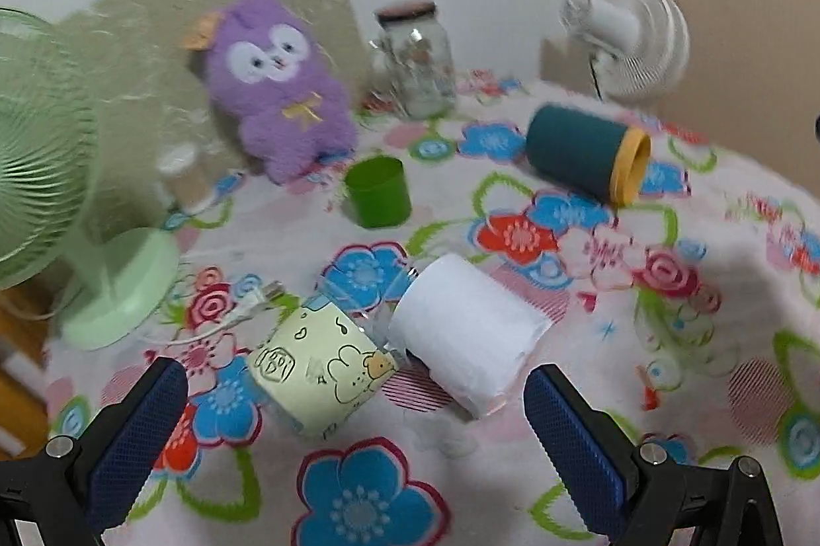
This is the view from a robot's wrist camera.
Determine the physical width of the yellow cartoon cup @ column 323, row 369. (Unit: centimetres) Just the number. 6.2
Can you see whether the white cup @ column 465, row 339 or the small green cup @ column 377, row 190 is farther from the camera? small green cup
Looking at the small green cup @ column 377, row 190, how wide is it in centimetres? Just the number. 4.8
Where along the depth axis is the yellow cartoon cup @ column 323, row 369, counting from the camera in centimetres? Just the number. 19.5
